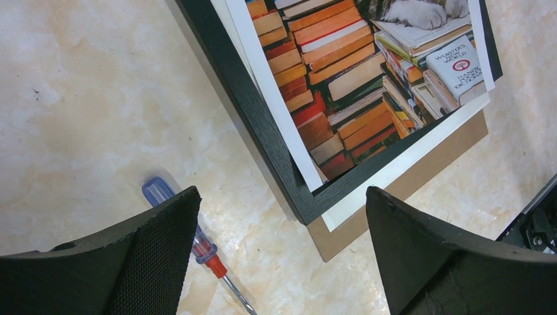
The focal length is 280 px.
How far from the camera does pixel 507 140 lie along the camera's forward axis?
42.5 cm

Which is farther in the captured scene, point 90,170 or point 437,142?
point 437,142

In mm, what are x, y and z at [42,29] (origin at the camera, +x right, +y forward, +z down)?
(-167, 194, -89)

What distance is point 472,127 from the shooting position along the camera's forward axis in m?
0.387

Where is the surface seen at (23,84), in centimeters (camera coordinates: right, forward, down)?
(-17.9, 19.3, -5.0)

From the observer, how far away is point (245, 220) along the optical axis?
268 millimetres

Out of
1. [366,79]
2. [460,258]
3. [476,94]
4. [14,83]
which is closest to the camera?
[460,258]

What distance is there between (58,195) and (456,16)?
0.450 meters

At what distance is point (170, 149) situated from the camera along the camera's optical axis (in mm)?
235

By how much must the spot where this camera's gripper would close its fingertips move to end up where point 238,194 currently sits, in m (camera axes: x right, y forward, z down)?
(-0.042, 0.113, 0.015)

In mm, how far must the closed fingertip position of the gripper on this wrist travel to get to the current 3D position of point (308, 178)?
124

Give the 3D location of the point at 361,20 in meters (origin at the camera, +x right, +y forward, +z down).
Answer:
(0.081, 0.290, -0.141)

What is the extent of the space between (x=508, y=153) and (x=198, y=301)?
47.5 centimetres

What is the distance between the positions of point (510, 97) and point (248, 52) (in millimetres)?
407

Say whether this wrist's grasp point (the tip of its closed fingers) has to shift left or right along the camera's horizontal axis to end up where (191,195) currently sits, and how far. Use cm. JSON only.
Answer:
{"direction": "left", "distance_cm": 4.4}

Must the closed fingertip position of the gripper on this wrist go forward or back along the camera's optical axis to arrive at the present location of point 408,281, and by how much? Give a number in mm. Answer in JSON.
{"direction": "back", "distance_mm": 52}

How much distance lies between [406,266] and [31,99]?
0.251m

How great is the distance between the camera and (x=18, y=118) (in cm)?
19.3

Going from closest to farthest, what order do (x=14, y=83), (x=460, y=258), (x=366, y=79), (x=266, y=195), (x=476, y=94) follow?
(x=460, y=258) < (x=14, y=83) < (x=266, y=195) < (x=366, y=79) < (x=476, y=94)

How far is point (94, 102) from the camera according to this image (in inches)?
8.28

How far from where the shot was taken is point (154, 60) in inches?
8.82

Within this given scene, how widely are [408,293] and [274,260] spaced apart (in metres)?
0.202

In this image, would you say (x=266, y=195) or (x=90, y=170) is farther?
(x=266, y=195)

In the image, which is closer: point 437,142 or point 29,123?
point 29,123

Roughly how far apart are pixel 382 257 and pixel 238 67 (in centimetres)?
18.0

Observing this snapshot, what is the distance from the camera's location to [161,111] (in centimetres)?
23.0

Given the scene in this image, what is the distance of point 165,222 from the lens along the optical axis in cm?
10.5
